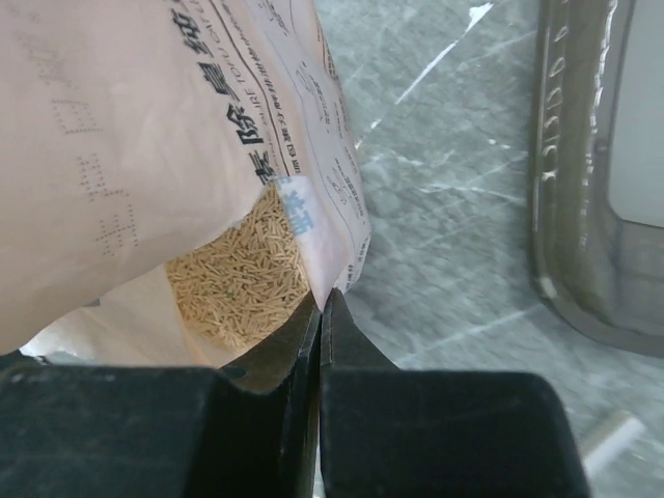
1. What's the range from the camera to the surface at 440,122? Reply in plain English.
The range from the camera to the surface at 440,122 is 29 cm.
2. Distance of the surface at 441,18 from camera < 10 cm? (Y/N)
N
3. Depth of the surface at 505,423 from the viewer? Reply in plain English.
The surface at 505,423 sits 3 cm from the camera.
4. Out of the surface at 455,332 and the surface at 244,101, which is closer in? Reply in plain English.
Comparing the surface at 455,332 with the surface at 244,101, the nearer to the camera is the surface at 244,101.
5. Using depth, how far is the surface at 244,101 from the surface at 440,122? Reply in plain English.
The actual distance between the surface at 244,101 and the surface at 440,122 is close to 21 cm.
6. Which of these two is further from the camera: the surface at 611,211, the surface at 447,121? Reply in plain English.
Seen from the camera, of the surface at 611,211 and the surface at 447,121 the further one is the surface at 447,121.
